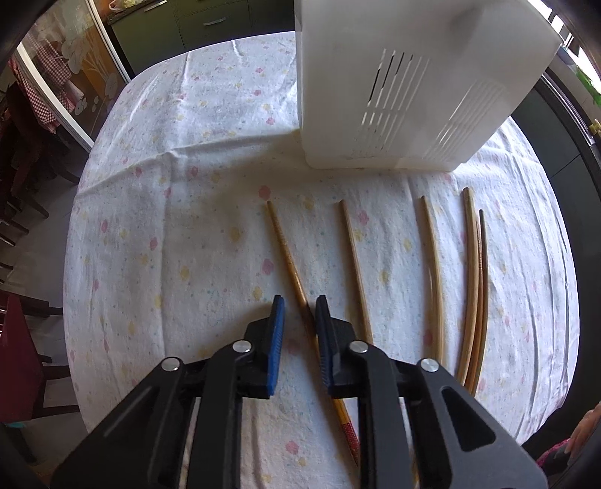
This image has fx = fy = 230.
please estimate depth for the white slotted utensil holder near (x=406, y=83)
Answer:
0.079 m.
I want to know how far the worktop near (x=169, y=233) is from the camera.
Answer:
0.142 m.
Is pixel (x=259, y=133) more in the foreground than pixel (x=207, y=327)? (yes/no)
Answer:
No.
